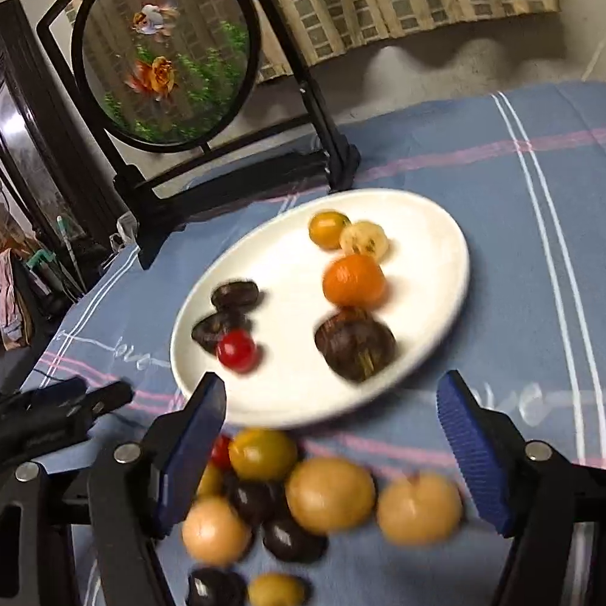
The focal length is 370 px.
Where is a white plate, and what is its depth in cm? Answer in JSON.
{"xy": [399, 230], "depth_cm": 33.1}
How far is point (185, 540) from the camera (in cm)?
17.2
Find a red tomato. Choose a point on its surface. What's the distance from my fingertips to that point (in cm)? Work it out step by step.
Where the fingertips would meet: pixel (337, 384), depth ≈ 12.9 cm
Red tomato: pixel (236, 349), depth ≈ 27.1 cm
Forward = object depth − fingertip depth = 27.1 − 12.9 = 14.2 cm
Right of the fingertips ≈ -7.5 cm
Down from the fingertips ≈ 1.5 cm
Total distance = √(forward² + right² + down²) = √(14.2² + (-7.5)² + 1.5²) = 16.1 cm
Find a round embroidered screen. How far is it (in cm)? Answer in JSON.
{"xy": [165, 48], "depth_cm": 37.6}
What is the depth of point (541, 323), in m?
0.210
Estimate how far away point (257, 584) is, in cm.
14.4
